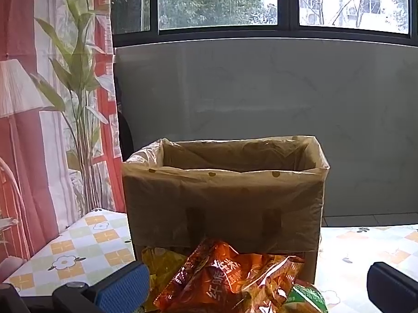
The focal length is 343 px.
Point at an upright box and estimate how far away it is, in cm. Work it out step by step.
Position in the image: (225, 199)
Edges: (123, 183), (322, 210)
Span in the image = sqrt((322 - 123)^2 + (210 - 183)^2) = 201 px
Real span ≈ 29.5 cm
Distance from the camera = focal length * real span / span in the image = 343 * 29.5 / 201 = 50.3 cm
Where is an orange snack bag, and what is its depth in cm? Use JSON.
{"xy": [231, 286], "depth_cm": 34.5}
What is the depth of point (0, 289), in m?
0.072
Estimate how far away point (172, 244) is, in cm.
51.4
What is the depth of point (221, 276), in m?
0.357
